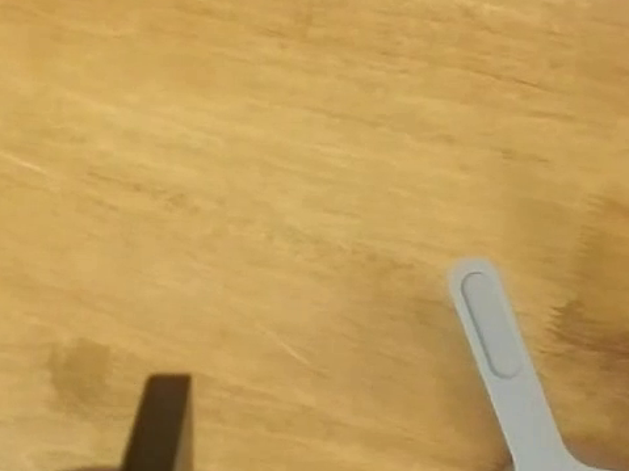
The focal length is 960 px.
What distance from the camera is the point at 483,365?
35.0cm

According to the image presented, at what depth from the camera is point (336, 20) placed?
0.41 m

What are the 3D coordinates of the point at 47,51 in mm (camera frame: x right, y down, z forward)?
(-117, -81, 424)

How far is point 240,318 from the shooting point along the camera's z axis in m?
0.42

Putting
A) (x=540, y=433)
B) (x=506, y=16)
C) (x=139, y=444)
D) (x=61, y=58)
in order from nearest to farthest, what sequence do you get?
(x=139, y=444), (x=540, y=433), (x=506, y=16), (x=61, y=58)

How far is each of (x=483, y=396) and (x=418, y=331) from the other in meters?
0.04

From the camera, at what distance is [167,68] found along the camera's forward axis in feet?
1.37

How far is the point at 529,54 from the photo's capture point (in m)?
0.40

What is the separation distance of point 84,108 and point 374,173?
131 millimetres

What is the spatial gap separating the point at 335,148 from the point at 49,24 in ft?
0.45

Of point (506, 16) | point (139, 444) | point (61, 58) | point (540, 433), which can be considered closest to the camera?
point (139, 444)

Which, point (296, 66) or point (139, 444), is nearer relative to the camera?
point (139, 444)

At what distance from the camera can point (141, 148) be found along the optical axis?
422 millimetres

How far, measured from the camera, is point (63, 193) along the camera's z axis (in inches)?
16.91

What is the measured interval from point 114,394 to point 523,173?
8.04 inches

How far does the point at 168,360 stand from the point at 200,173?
0.279 ft

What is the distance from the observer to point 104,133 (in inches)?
16.70

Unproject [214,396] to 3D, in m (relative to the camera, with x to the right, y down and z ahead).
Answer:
(-0.045, 0.073, 0.427)

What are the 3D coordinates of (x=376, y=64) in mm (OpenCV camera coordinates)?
(25, -70, 404)

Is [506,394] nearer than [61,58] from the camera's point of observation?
Yes

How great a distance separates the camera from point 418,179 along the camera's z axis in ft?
1.33

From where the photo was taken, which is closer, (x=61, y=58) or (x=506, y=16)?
(x=506, y=16)

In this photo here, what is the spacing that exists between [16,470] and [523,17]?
303 millimetres
